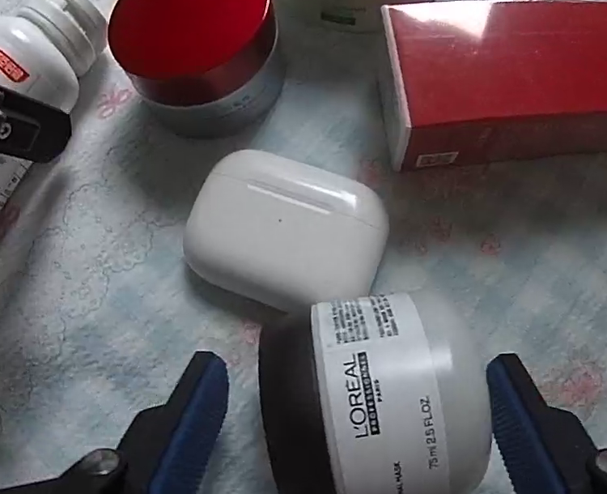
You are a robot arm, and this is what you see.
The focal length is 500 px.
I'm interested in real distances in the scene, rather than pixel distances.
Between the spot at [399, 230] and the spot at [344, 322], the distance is 5.0 centimetres.
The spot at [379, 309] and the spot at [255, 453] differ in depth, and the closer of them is the spot at [379, 309].
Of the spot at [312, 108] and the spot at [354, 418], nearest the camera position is the spot at [354, 418].
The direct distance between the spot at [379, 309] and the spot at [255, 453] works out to 5.9 centimetres.
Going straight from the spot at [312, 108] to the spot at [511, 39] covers 6.6 centimetres.
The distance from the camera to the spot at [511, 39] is 11.7 centimetres.
